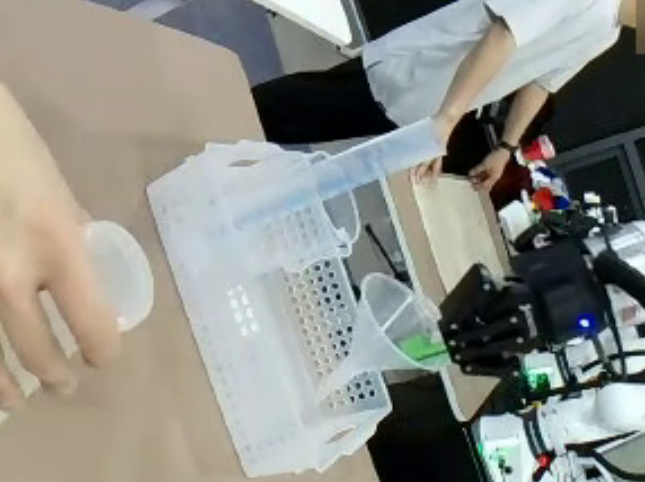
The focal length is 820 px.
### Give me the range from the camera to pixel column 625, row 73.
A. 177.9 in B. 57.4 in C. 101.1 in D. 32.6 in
A.

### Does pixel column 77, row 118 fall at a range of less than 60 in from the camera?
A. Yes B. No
A.

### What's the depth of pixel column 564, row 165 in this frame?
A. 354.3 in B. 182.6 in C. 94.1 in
B.

